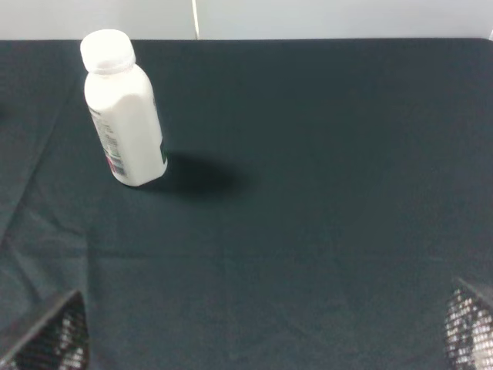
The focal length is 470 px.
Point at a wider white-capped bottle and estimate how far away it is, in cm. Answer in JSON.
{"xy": [124, 110], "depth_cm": 41.0}
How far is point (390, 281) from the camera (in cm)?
41.0
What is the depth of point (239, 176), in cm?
49.3
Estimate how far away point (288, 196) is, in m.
0.474
